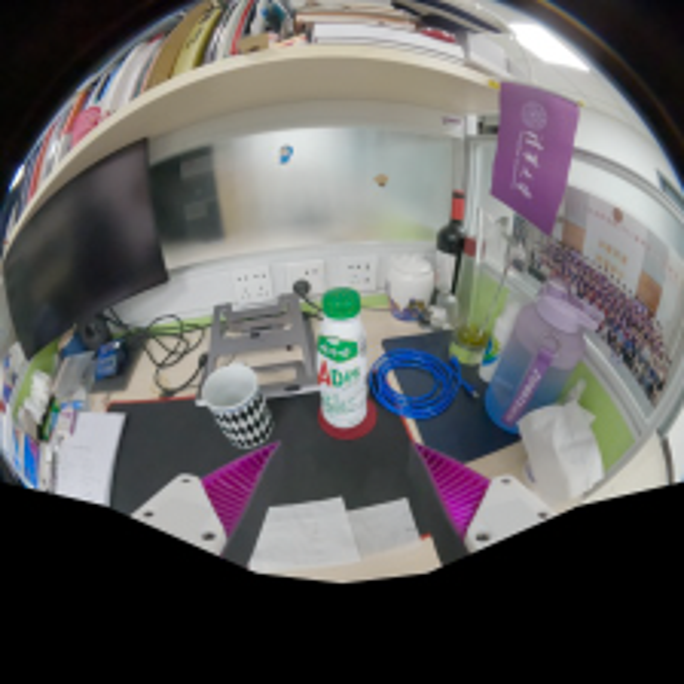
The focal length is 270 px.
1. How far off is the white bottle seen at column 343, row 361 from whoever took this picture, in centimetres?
Approximately 28.7 centimetres.
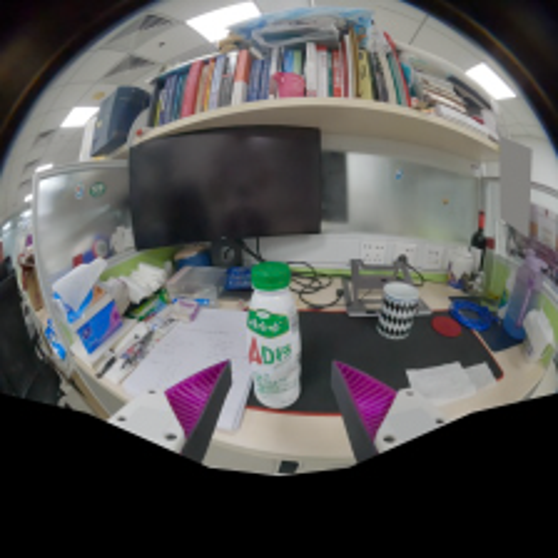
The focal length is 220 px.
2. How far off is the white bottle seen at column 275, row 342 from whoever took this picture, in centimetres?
Approximately 21.0 centimetres.
